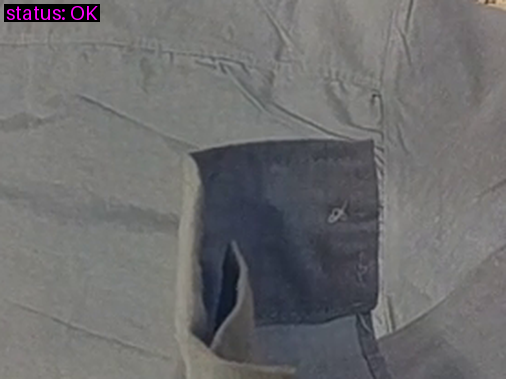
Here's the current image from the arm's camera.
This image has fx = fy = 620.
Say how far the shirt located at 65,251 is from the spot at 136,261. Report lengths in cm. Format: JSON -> {"value_cm": 5.7}
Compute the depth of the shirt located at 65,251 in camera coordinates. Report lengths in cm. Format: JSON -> {"value_cm": 39.9}
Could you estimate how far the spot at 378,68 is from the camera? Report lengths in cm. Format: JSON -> {"value_cm": 34.8}
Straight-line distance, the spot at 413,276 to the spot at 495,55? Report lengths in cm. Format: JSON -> {"value_cm": 13.0}
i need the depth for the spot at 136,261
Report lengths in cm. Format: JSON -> {"value_cm": 37.7}
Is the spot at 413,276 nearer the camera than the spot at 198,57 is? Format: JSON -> {"value": true}
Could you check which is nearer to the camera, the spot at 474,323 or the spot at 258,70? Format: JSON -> {"value": "spot at 474,323"}
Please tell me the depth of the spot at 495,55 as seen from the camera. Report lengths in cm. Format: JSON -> {"value_cm": 32.3}
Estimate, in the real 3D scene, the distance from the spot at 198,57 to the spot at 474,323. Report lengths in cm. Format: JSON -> {"value_cm": 23.5}
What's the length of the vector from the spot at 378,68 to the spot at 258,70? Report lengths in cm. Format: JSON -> {"value_cm": 7.5}
